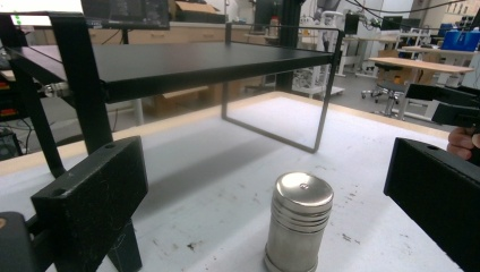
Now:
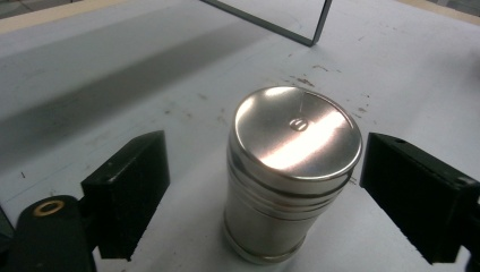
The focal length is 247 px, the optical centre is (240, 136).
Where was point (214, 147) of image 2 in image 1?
[253, 217]
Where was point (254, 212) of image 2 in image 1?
[286, 231]
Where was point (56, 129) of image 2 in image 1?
[150, 204]
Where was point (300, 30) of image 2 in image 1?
[305, 142]
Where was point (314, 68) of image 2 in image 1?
[316, 167]
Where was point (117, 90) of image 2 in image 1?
[185, 181]
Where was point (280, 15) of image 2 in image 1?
[289, 132]
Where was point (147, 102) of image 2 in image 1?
[206, 189]
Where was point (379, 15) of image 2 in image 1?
[362, 131]
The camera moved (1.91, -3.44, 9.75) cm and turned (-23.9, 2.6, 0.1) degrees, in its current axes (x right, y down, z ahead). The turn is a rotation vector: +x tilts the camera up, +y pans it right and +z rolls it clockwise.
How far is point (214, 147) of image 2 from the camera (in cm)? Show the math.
In image 1: (253, 217)
Lens distortion: small
With the camera's turn undone = (253, 217) rotated by (23.9, -2.6, -0.1) degrees = (241, 111)
Shift in y = 111 − 147 = -36 px
Pixels from centre = 111 − 136 = -25 px
Depth = (focal length × move down − pixels from centre × move ahead) / shift = (247 × (-3.44) − (-25) × 9.75) / (-36) = (-849.68 − (-243.75)) / (-36) = -605.93 / (-36) = 16.8 cm
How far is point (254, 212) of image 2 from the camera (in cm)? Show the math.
In image 1: (286, 231)
Lens distortion: small
With the camera's turn undone = (286, 231) rotated by (23.9, -2.6, -0.1) degrees = (272, 123)
Shift in y = 123 − 212 = -89 px
Pixels from centre = 123 − 136 = -13 px
Depth = (focal length × move down − pixels from centre × move ahead) / shift = (247 × (-3.44) − (-13) × 9.75) / (-89) = (-849.68 − (-126.75)) / (-89) = -722.93 / (-89) = 8.1 cm
